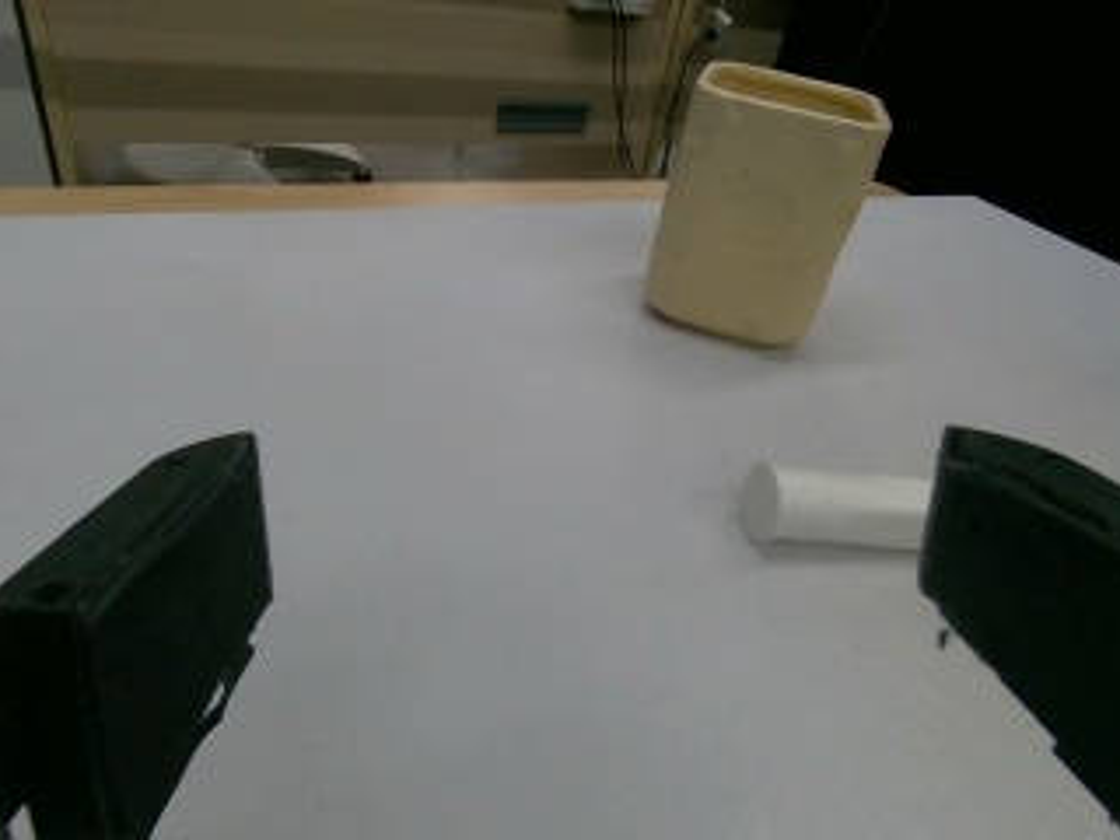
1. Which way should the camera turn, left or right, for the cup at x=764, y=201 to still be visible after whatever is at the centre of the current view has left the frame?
Right.
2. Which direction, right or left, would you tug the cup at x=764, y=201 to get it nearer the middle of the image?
Left.
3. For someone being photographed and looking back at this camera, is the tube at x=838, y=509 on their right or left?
Left.
